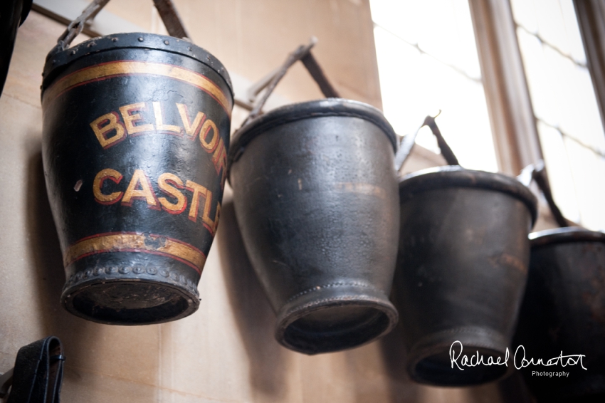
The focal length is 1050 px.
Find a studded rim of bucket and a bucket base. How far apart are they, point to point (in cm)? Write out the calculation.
Studded rim of bucket: at (129, 43), depth ~ 125.3 cm
Bucket base: at (129, 289), depth ~ 121.2 cm
Difference in the image plane ~ 29.1 cm
Depth difference = 125.3 - 121.2 = 4.1 cm
Straight-line distance = sqrt(difference in the image plane**2 + depth difference**2) = sqrt(29.1**2 + 4.1**2) = 29.4 cm
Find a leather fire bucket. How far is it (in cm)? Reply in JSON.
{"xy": [134, 172], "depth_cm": 119.3}
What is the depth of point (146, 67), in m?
1.247
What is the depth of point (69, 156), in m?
1.212
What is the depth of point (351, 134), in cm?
143.8
